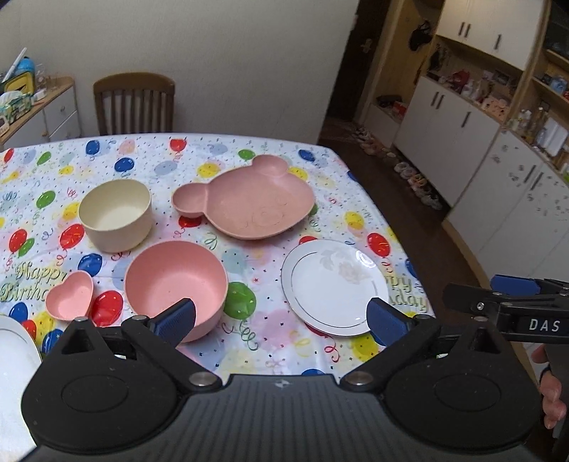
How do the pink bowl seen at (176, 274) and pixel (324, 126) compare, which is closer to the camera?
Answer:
The pink bowl seen at (176, 274)
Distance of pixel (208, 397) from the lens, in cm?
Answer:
5.1 cm
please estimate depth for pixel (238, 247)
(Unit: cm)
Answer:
37.7 cm
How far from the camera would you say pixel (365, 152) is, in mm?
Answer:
2533 mm
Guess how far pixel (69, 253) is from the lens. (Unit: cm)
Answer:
29.7 cm
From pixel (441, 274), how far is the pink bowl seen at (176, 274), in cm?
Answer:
172.0 cm
